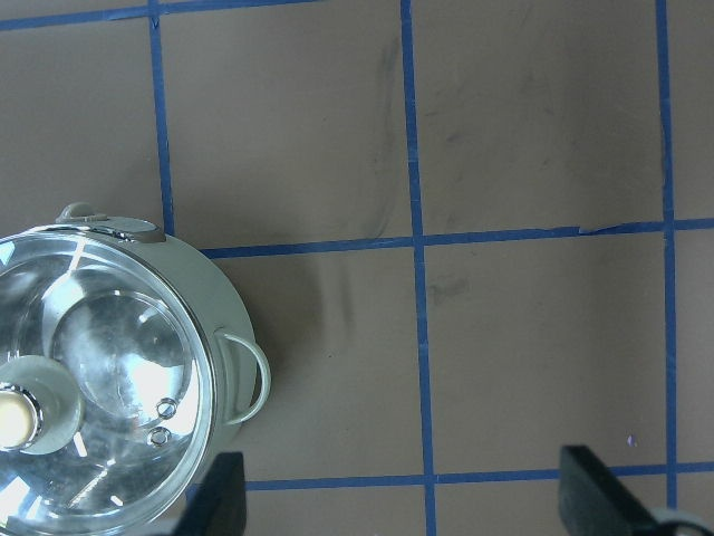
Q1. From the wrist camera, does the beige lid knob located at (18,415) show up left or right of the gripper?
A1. That's left.

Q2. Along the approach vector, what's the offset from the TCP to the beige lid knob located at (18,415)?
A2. Estimated 0.158 m.

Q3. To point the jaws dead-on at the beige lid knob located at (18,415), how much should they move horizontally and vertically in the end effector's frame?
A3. It's 0.226 m left and 0.049 m down in the gripper's frame.

